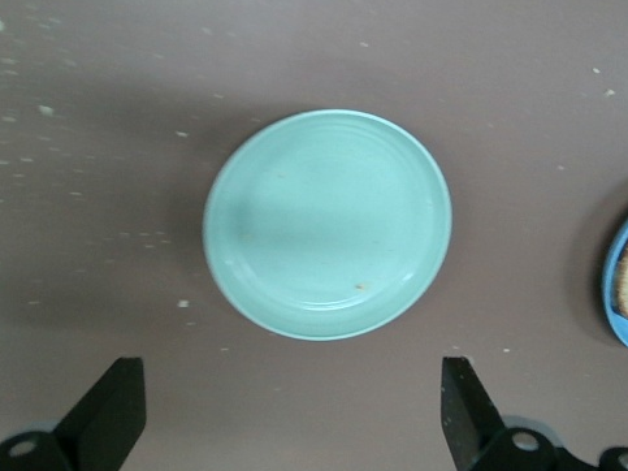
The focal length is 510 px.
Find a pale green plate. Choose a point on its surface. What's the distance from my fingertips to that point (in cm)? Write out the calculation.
Where the fingertips would meet: at (295, 368), depth ~ 16.4 cm
Pale green plate: at (329, 214), depth ~ 42.3 cm
Ahead = object depth - fingertip depth = 42.3 - 16.4 = 25.9 cm
Right of the fingertips ~ 1.3 cm
Down from the fingertips ~ -3.2 cm
Distance = sqrt(ahead**2 + right**2 + down**2) = sqrt(25.9**2 + 1.3**2 + (-3.2)**2) = 26.1 cm
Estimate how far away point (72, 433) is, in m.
0.113
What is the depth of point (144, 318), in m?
0.428
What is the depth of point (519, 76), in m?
0.420
